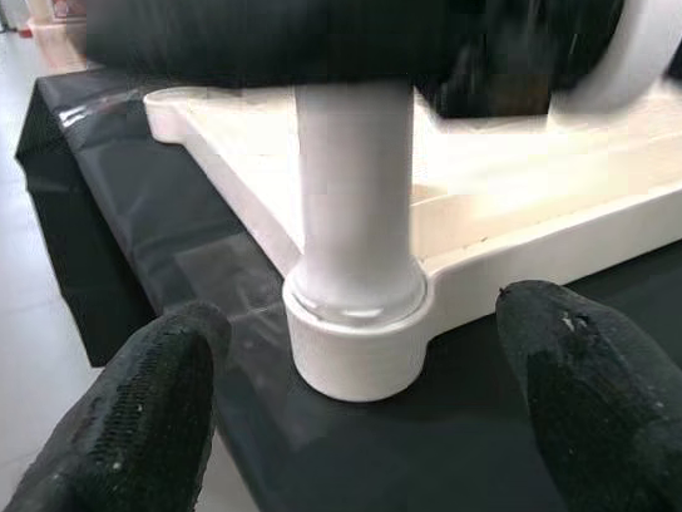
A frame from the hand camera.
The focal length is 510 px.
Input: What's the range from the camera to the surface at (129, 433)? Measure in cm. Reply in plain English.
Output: About 6.5 cm.
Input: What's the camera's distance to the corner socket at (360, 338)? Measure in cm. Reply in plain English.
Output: I'd say 18.8 cm.
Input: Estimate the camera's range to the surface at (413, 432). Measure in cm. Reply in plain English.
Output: Roughly 19.6 cm from the viewpoint.
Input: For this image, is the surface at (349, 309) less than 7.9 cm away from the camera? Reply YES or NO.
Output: NO.
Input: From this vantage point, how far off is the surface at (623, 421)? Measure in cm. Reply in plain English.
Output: That's 6.4 cm.
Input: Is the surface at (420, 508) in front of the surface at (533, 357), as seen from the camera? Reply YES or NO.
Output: NO.
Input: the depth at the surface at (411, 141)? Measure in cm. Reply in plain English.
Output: Close to 15.6 cm.
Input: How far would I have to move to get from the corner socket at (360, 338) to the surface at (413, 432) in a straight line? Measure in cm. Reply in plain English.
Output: Close to 4.4 cm.
